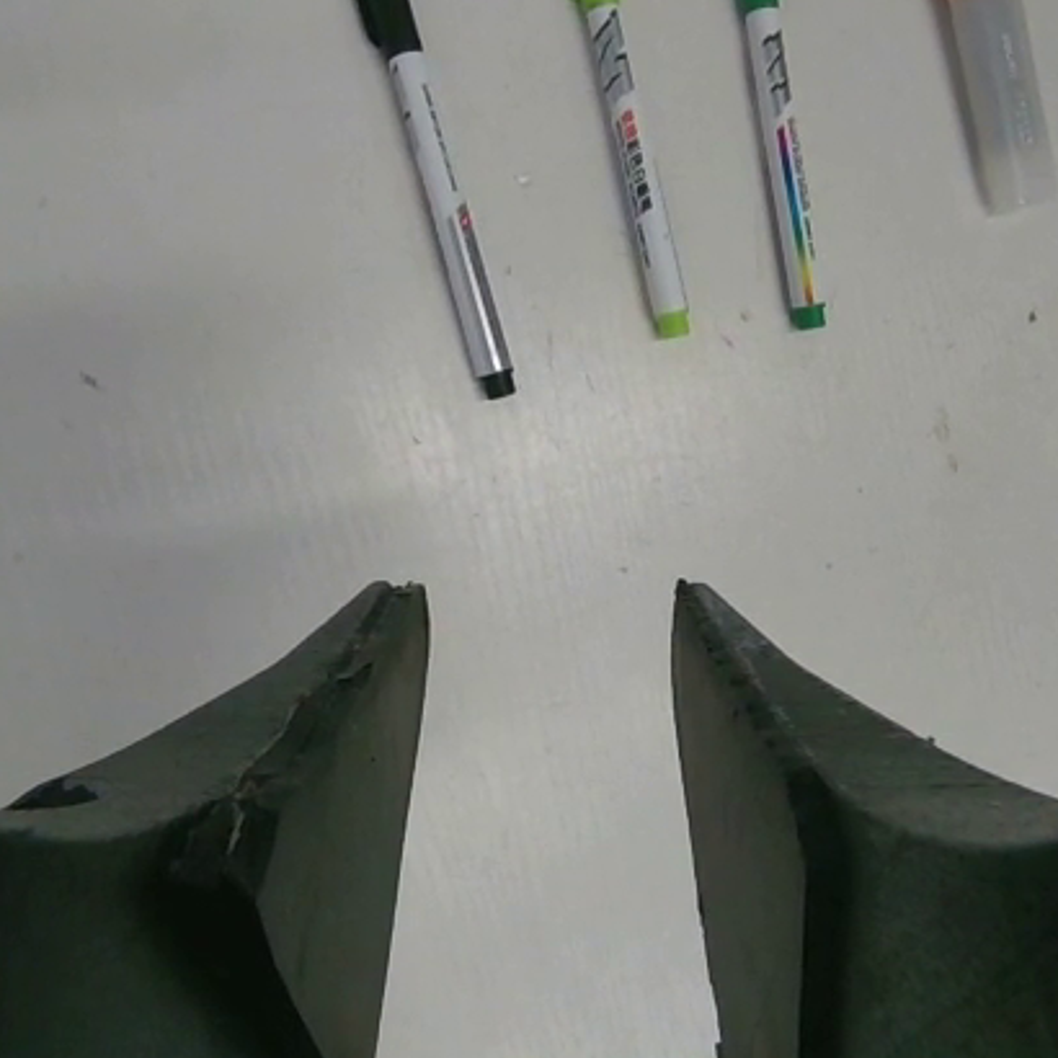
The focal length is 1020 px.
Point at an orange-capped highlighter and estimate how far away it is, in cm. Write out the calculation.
Pixel: (984, 21)
Edge pixels: (956, 35), (1025, 22)
Size in the image = √((1025 - 956)² + (35 - 22)²) = 70 px
Actual size ≈ 2.2 cm
Depth = focal length × actual size / size in the image = 1020 × 2.2 / 70 = 32.1 cm
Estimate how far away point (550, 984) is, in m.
0.314
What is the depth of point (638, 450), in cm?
31.4
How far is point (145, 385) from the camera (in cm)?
27.6
